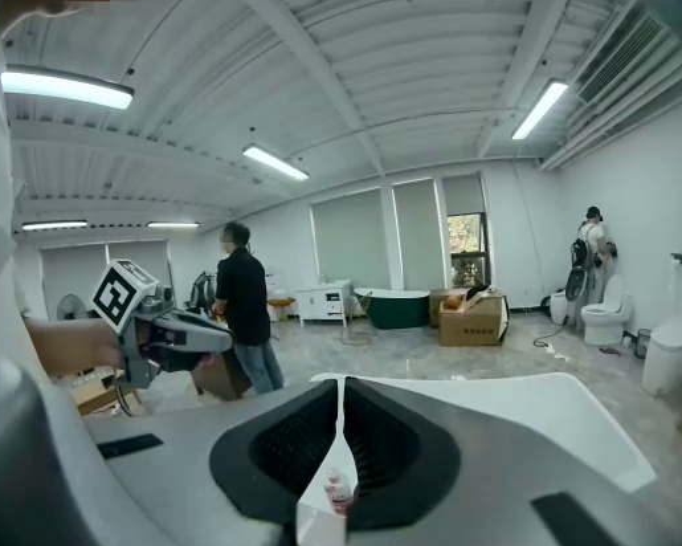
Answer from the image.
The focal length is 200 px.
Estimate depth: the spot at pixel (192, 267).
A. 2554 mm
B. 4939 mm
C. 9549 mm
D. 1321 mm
B
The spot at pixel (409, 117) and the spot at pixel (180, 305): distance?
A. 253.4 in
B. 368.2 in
A
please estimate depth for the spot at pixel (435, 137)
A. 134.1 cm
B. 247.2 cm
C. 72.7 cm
B
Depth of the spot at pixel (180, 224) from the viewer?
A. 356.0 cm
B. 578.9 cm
A
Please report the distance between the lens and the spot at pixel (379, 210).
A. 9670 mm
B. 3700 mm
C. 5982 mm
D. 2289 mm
B
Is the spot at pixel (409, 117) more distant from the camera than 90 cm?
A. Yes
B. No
A
